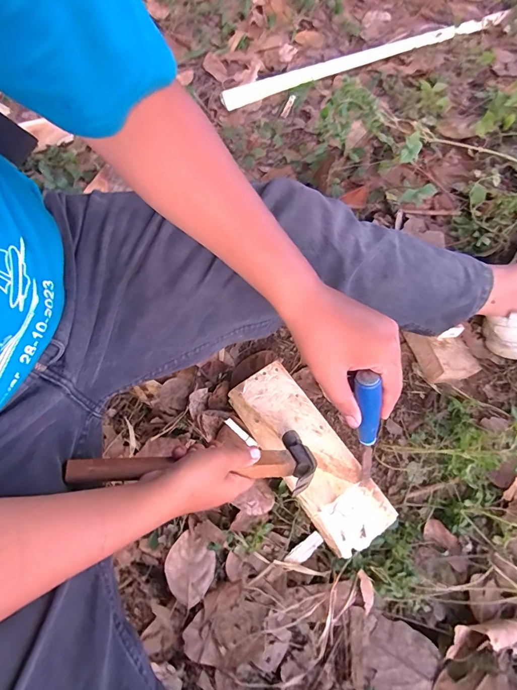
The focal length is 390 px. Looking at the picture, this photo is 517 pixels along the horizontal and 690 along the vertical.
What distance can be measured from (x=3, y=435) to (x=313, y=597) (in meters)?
0.416

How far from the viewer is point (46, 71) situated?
0.230m

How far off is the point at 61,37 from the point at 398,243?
1.462 feet

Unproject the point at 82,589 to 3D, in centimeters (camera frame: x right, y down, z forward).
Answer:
(-15.5, 21.6, 34.3)

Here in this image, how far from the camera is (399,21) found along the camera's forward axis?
3.602 feet

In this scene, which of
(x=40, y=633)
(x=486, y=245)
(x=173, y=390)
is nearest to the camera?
(x=40, y=633)

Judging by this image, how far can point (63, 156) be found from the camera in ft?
2.717

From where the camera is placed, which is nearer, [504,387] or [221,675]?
[221,675]

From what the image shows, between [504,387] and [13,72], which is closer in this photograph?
[13,72]

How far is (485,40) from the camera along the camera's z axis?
1089 millimetres

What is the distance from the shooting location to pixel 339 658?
0.487 meters

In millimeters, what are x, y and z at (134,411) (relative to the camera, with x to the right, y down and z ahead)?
(-194, 105, 612)

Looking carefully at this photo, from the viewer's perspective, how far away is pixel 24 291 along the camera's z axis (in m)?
0.295

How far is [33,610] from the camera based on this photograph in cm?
30.2

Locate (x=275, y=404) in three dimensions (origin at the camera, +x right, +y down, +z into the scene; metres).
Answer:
(0.025, 0.086, 0.563)

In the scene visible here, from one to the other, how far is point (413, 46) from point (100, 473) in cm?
127.1

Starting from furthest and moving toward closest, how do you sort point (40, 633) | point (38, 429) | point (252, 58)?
point (252, 58) > point (38, 429) > point (40, 633)

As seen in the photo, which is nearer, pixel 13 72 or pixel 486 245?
pixel 13 72

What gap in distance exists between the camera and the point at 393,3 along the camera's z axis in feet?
3.723

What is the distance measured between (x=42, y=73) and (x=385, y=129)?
2.184 ft

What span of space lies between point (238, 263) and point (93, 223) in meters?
0.186

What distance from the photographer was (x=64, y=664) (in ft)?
0.967

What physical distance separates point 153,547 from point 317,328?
0.397m
